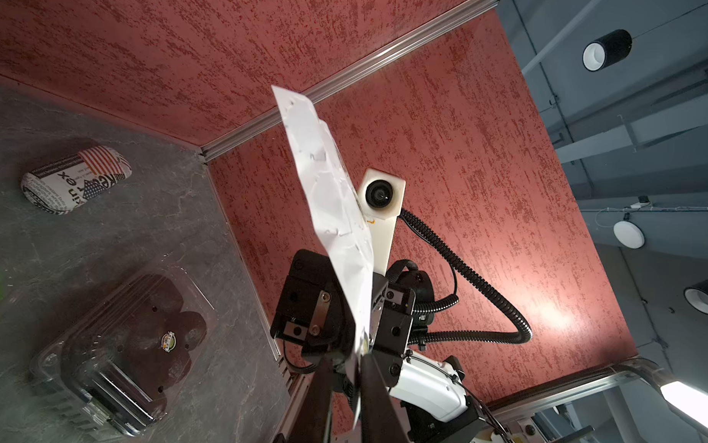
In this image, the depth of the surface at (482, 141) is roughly 75.0 cm.
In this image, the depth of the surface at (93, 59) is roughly 39.6 cm.
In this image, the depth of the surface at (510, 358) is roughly 76.8 cm.
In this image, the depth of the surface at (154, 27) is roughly 39.4 cm.
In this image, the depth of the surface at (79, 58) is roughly 38.7 cm.
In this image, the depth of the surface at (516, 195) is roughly 74.7 cm.
